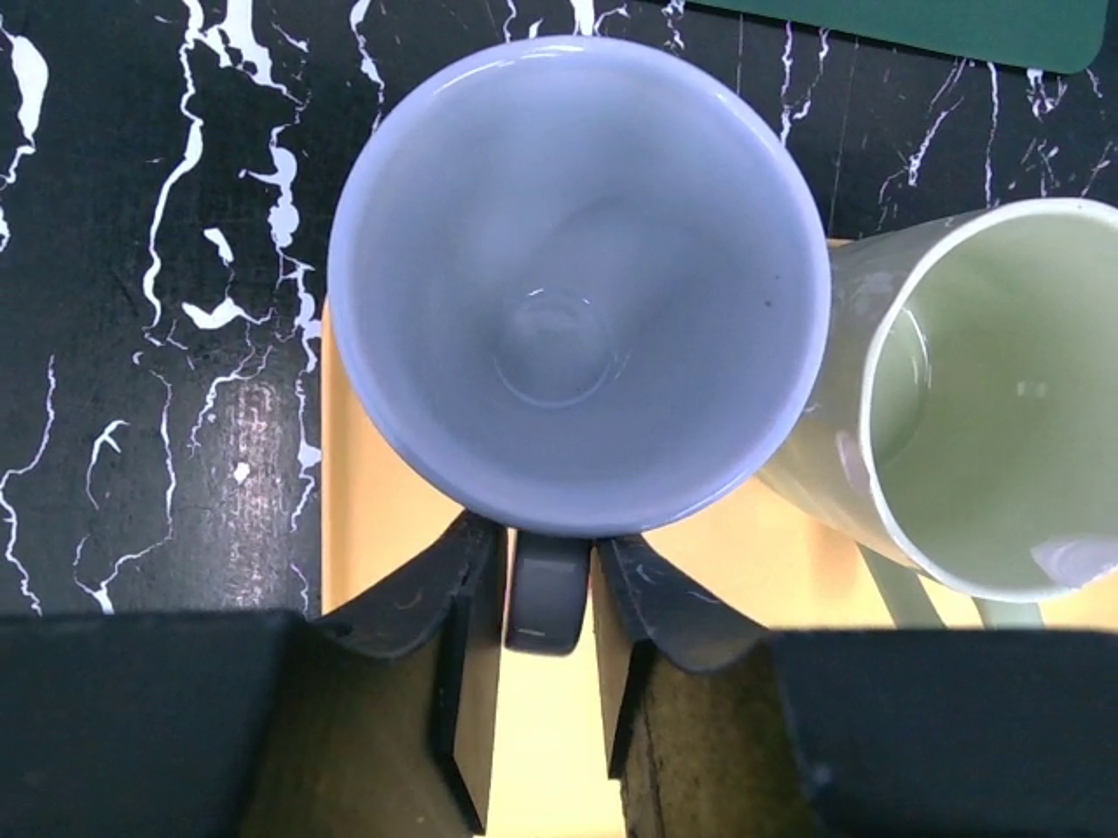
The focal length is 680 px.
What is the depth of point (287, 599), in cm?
21.2
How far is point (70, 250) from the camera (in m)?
0.193
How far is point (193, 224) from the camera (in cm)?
19.7
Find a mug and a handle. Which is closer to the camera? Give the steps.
Mug: at (580, 278), depth ~ 15.3 cm
Handle: at (549, 583), depth ~ 11.9 cm
Depths: 11.9 < 15.3
Closer to the camera: handle
